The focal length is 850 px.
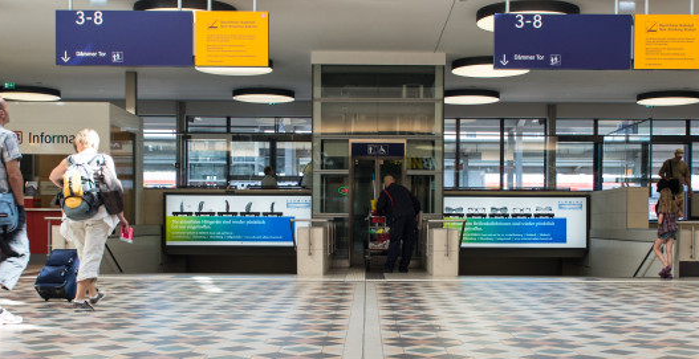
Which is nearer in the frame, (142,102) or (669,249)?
(669,249)

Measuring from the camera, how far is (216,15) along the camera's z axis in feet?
37.0

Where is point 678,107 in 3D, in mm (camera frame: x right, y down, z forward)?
(9884, -2154, 25126)

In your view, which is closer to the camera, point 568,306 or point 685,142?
point 568,306

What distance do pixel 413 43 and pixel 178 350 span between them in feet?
34.5

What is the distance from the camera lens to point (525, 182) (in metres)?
24.7

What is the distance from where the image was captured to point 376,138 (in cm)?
1629

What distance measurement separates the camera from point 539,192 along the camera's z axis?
58.5 feet

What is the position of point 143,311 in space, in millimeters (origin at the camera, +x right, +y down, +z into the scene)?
(-1913, 1230, 8012)

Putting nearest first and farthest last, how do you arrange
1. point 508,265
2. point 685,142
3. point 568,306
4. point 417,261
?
point 568,306, point 417,261, point 508,265, point 685,142

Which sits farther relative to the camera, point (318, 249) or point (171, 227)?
point (171, 227)

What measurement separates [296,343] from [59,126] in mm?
10856

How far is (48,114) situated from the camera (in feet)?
51.6

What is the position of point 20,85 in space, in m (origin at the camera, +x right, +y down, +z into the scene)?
(-8.70, -2.50, 22.53)

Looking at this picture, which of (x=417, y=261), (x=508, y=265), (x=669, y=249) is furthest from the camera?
(x=508, y=265)

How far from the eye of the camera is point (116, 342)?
20.2 ft

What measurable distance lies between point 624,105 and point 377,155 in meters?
12.0

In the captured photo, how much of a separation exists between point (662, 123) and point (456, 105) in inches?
246

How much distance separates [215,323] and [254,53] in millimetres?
5010

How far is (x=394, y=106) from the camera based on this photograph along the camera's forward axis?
16.3m

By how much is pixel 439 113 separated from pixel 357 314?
8.85 m

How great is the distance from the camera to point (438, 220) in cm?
1366

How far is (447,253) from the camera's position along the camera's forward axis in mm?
12955
